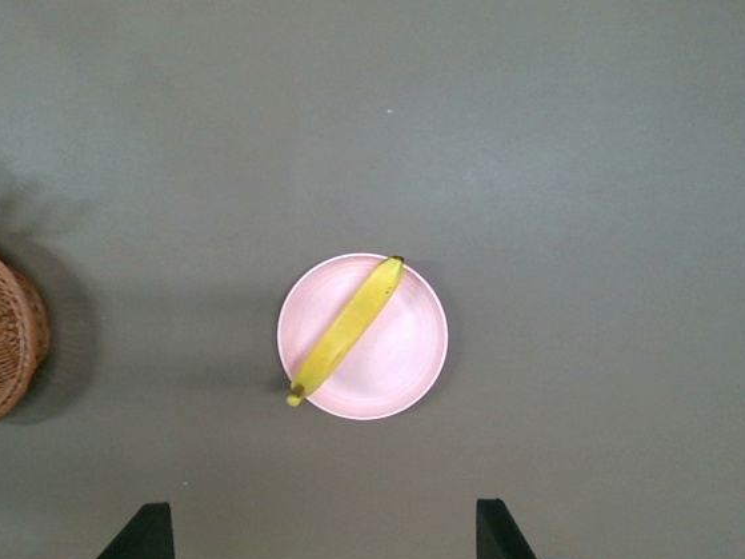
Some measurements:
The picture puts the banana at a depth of 22.6 inches.
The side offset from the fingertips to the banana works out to 0.8 inches right.
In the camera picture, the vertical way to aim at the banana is up.
